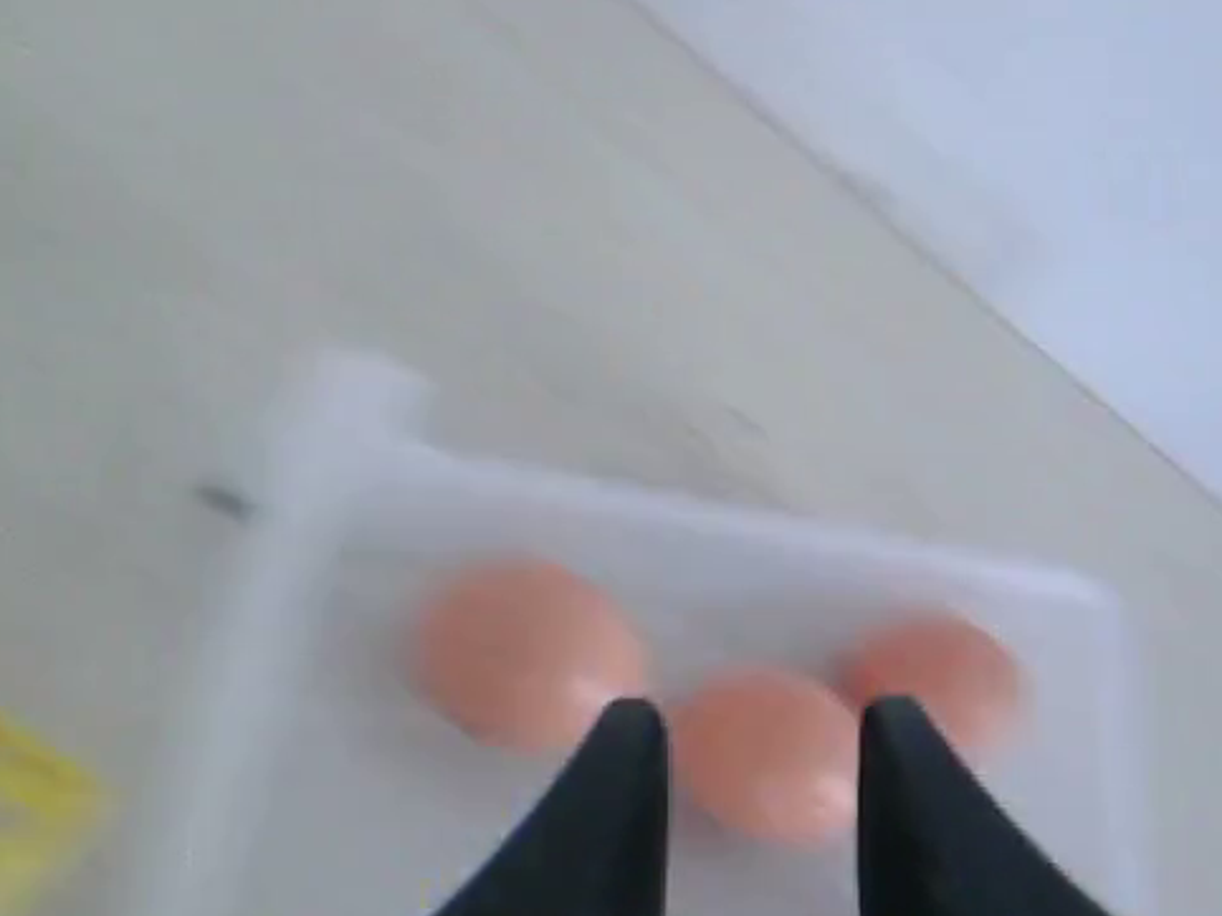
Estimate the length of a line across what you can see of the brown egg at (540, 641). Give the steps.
Physical size ≈ 4.4 cm
Edges: (444, 712), (603, 595)
Size in pixels = √((603 - 444)² + (712 - 595)²) = 197 px
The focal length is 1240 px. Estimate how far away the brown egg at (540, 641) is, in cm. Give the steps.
Distance from the camera = focal length · physical size / size in pixels = 1240 · 4.4 / 197 = 27.7 cm
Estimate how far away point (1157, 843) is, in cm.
41.9
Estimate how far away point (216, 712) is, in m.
0.27
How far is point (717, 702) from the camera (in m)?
0.31
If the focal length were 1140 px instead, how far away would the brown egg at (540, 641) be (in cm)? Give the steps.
Distance from the camera = focal length · physical size / size in pixels = 1140 · 4.4 / 197 = 25.5 cm
